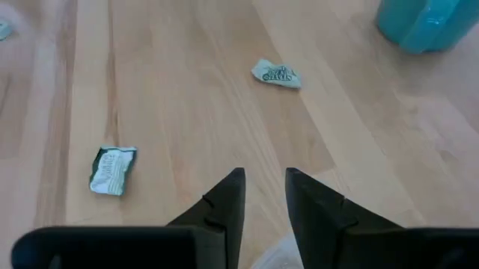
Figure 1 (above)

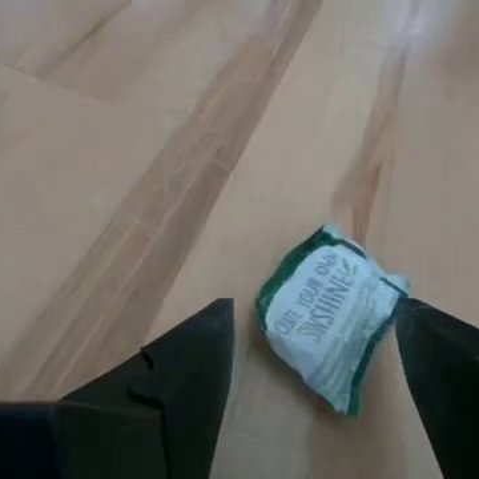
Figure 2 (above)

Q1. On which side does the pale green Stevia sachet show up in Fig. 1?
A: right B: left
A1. B

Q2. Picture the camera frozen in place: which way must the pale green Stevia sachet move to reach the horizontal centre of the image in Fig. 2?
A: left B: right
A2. A

